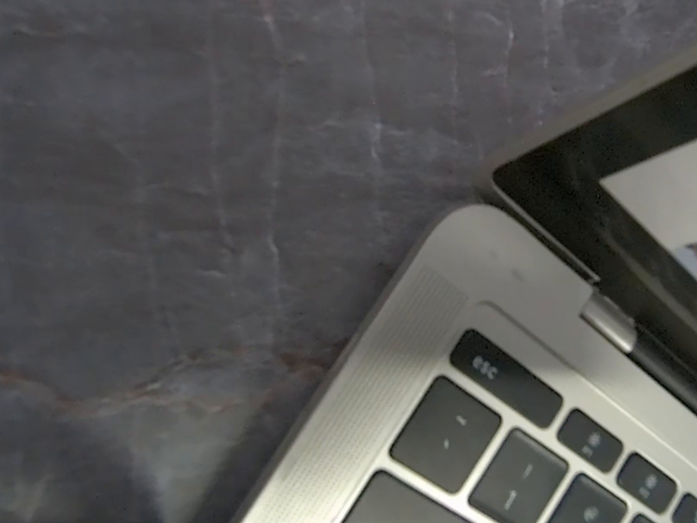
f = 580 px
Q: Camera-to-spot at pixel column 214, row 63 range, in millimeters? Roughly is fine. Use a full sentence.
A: From where the picture was taken, the spot at pixel column 214, row 63 is about 93 millimetres away.
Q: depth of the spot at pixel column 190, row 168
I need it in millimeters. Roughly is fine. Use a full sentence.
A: The spot at pixel column 190, row 168 is at a depth of 95 millimetres.
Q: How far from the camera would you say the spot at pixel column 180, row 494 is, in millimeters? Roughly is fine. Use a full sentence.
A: Relative to the camera, the spot at pixel column 180, row 494 sits at a depth of 104 millimetres.
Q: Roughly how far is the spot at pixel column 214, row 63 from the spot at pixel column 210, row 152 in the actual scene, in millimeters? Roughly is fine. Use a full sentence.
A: A straight line from the spot at pixel column 214, row 63 to the spot at pixel column 210, row 152 would be 13 millimetres long.
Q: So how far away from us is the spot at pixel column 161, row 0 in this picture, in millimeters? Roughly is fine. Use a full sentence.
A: In this image, the depth of the spot at pixel column 161, row 0 is roughly 90 millimetres.
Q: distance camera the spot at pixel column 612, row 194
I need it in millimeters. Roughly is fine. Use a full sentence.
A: The camera sees the spot at pixel column 612, row 194 at a depth of 88 millimetres.
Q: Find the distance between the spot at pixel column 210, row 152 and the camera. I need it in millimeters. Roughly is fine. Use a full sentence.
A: The spot at pixel column 210, row 152 is at a depth of 95 millimetres.
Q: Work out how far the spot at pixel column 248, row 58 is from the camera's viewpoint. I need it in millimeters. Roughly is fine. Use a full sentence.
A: Seen from the camera, the spot at pixel column 248, row 58 lies at a depth of 94 millimetres.
